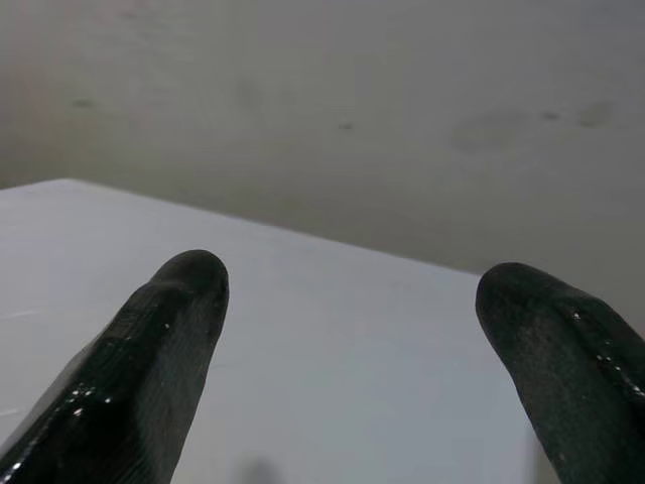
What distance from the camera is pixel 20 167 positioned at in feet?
3.290

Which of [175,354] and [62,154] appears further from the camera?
[62,154]

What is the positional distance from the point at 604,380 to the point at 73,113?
1.027 metres

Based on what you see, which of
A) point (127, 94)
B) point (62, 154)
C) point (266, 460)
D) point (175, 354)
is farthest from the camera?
point (62, 154)

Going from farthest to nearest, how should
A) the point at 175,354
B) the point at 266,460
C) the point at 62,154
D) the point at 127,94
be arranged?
the point at 62,154 > the point at 127,94 > the point at 266,460 > the point at 175,354

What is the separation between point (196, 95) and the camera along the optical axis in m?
0.768

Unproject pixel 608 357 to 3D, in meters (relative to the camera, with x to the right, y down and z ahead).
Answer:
(0.043, 0.018, 0.062)

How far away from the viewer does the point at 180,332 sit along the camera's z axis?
0.070 meters

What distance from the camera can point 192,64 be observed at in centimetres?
75.5

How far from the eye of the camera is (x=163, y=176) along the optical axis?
32.82 inches

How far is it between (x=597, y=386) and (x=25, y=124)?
1.172 metres

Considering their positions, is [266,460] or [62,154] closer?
[266,460]

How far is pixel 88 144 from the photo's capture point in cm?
87.4

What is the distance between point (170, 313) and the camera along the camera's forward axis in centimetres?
6.9

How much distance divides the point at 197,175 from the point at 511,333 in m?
0.798

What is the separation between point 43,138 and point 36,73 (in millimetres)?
141

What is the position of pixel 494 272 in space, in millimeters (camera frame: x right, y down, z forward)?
(40, 7, 96)

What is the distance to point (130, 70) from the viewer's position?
78.4cm

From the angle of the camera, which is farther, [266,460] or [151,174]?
[151,174]

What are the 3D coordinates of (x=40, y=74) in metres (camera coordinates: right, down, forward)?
(-0.600, -0.354, 0.856)

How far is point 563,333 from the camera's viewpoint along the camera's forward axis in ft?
0.230

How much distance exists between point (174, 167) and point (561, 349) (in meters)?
0.841
